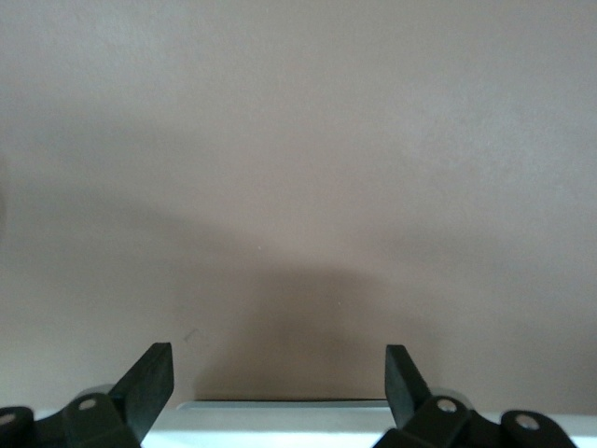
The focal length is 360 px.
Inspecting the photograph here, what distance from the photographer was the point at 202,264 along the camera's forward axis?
35.4cm

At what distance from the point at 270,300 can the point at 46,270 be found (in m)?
0.226

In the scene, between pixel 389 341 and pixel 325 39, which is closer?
pixel 325 39

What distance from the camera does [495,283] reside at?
1.159 feet

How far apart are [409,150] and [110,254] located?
0.991 feet

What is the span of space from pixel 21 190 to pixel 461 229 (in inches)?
16.44

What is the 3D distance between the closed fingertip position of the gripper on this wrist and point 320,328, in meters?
0.210

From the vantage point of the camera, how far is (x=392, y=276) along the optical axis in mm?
353

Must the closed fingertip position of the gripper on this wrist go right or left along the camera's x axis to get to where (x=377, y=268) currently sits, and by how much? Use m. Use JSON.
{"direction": "right", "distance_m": 0.084}

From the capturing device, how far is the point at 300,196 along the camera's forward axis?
1.103 ft

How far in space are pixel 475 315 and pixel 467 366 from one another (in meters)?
0.058

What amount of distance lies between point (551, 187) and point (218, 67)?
318mm

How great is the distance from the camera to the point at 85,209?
1.124ft

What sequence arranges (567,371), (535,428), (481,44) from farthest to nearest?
(567,371), (481,44), (535,428)

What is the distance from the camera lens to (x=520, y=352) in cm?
37.1

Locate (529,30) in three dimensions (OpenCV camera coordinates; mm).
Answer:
(190, -164, 298)

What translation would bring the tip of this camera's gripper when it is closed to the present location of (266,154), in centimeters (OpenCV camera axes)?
(-2.1, -12.9, 16.3)

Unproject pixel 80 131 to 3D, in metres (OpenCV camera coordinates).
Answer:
(-0.200, -0.088, 0.325)

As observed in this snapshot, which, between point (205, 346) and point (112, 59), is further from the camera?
point (205, 346)

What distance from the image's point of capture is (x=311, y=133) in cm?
32.2

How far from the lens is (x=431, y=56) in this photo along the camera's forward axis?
305 mm

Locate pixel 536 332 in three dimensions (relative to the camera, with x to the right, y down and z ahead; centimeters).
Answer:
(24.0, 10.7, 36.5)

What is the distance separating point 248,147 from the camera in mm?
326

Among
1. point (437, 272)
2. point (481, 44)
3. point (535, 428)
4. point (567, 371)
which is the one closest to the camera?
point (535, 428)

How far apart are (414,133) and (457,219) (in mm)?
91

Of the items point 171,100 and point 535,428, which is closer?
point 535,428

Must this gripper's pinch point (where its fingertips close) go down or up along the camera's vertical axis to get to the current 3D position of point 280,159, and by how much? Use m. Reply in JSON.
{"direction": "up", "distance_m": 0.125}
